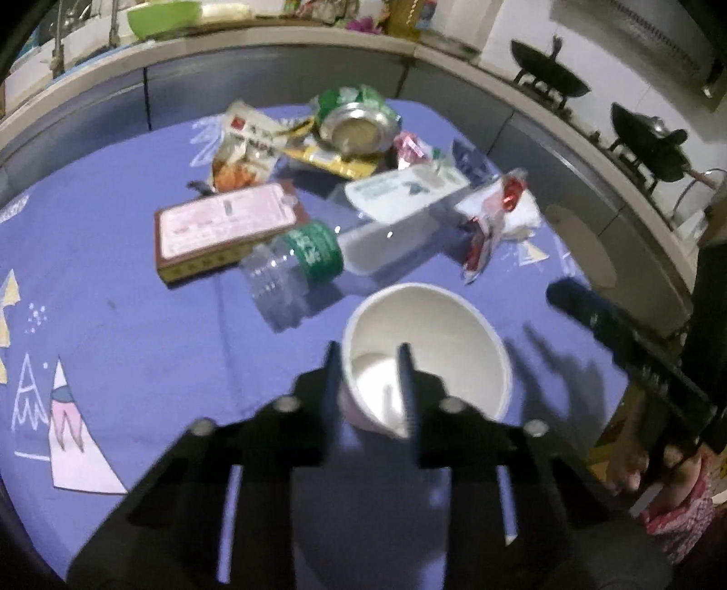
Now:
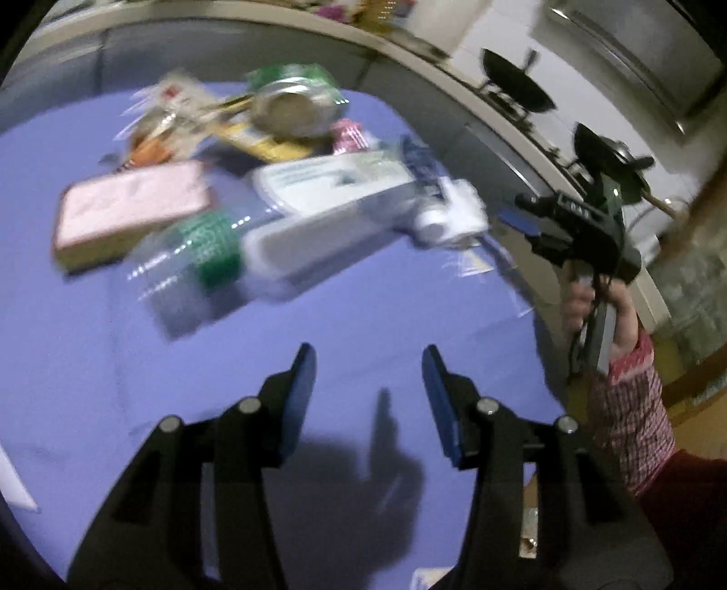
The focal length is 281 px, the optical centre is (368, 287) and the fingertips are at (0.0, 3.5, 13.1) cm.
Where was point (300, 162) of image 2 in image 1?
[376, 177]
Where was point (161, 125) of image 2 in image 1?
[235, 152]
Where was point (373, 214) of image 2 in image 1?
[441, 217]
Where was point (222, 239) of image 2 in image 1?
[324, 245]
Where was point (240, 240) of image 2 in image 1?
[338, 245]
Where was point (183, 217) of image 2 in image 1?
[282, 230]
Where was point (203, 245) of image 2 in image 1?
[309, 251]
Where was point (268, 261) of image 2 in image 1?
[360, 261]
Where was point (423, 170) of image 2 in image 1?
[478, 172]
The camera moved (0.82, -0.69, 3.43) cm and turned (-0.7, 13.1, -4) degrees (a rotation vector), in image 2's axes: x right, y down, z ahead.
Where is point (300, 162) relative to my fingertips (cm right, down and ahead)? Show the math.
Match in image 1: (376, 177)
Lens distortion: too large to triangulate
Depth ≈ 14.9 cm
Right of the camera ≈ -4.0 cm
Down from the camera ≈ -7.3 cm
From the fingertips = (right, down, depth) − fingertips = (-4.0, -7.3, 14.9) − (0.0, 3.5, 13.1) = (-4.0, -10.8, 1.8) cm
Between the fingers? no
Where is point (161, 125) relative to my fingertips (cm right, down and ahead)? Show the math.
Match in image 1: (235, 152)
Lens distortion: too large to triangulate
Depth ≈ 15.7 cm
Right of the camera ≈ -17.4 cm
Down from the camera ≈ -13.7 cm
From the fingertips = (right, down, depth) − fingertips = (-17.4, -13.7, 15.7) − (0.0, 3.5, 13.1) = (-17.4, -17.2, 2.6) cm
Between the fingers? no
